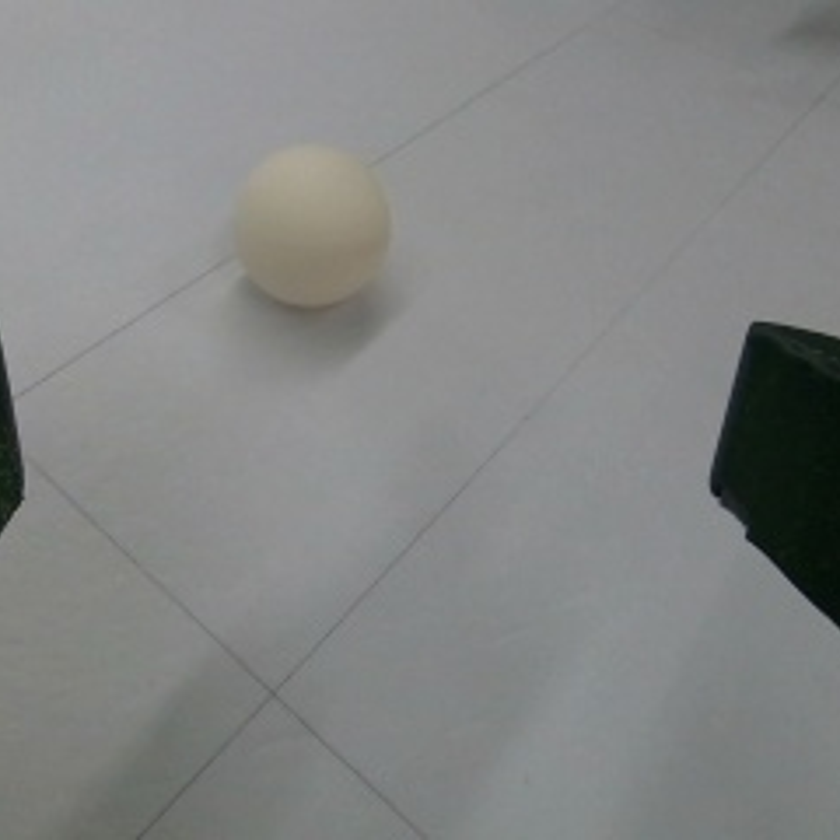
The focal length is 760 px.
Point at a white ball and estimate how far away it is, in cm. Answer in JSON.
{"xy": [309, 204], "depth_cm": 17.8}
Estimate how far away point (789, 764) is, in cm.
13.6
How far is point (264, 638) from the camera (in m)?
0.143
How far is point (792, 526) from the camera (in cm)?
8.1
